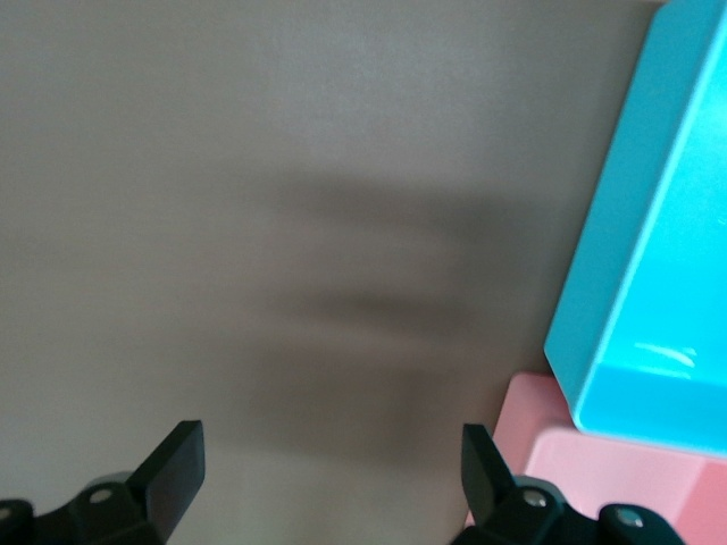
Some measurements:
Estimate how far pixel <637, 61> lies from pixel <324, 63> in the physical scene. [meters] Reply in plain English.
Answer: Straight-line distance, pixel <324, 63> to pixel <637, 61>: 0.24 metres.
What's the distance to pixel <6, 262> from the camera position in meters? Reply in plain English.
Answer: The distance between the lens and pixel <6, 262> is 0.41 metres.
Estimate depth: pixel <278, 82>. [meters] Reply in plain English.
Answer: Pixel <278, 82> has a depth from the camera of 0.35 metres.
